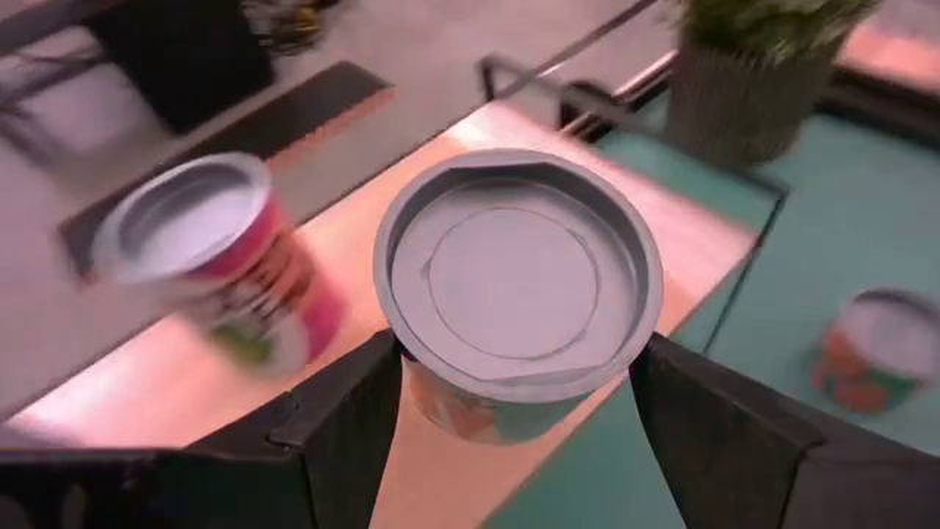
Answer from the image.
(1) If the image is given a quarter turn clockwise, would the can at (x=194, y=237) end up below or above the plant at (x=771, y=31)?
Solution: above
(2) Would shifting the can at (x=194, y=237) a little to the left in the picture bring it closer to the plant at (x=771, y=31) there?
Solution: no
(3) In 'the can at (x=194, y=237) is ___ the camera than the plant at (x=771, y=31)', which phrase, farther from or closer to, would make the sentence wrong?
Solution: farther from
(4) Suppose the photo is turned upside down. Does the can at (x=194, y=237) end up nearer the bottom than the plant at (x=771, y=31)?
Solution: no
